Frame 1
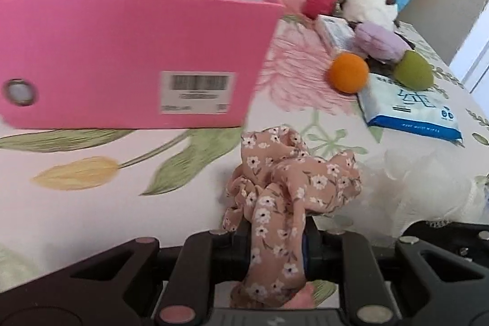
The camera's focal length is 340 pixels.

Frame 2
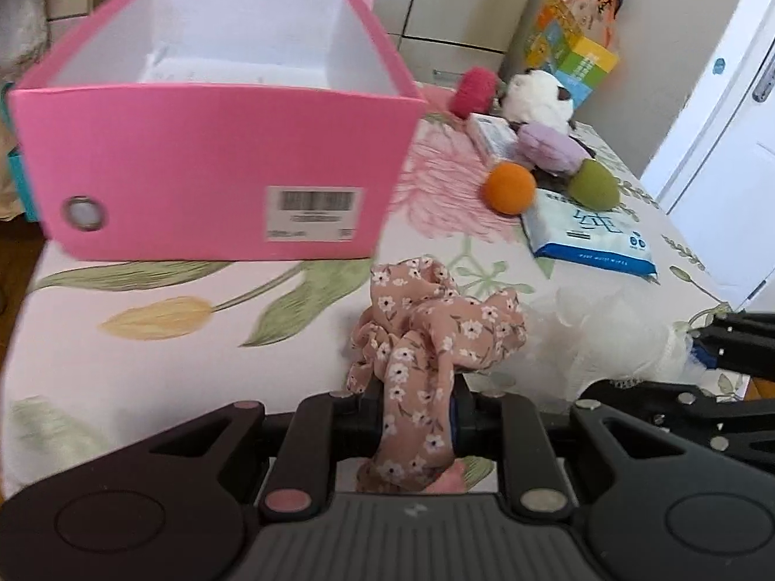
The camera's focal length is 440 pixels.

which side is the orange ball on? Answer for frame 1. right
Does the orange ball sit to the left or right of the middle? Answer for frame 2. right
